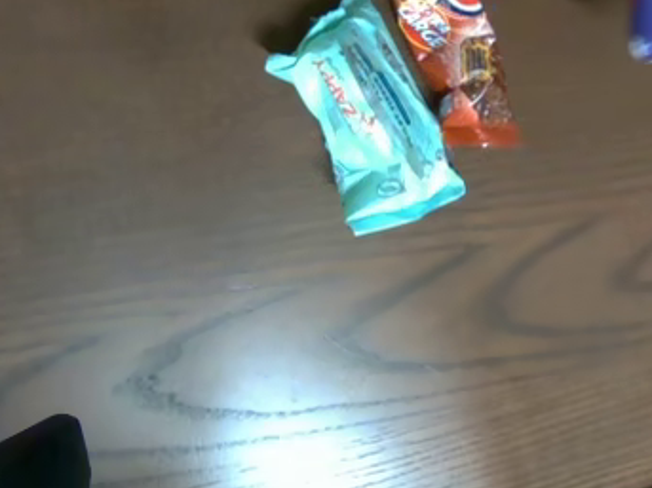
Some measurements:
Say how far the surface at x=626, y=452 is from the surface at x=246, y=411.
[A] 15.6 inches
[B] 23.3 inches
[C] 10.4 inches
C
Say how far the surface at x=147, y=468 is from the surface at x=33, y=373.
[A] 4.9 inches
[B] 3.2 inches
B
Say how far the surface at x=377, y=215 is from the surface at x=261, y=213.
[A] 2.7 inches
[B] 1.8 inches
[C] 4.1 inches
A
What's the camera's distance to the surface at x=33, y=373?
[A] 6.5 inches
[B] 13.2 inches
B
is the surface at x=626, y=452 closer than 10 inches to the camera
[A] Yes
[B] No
B
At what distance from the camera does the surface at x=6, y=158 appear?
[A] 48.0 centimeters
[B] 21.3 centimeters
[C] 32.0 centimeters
C
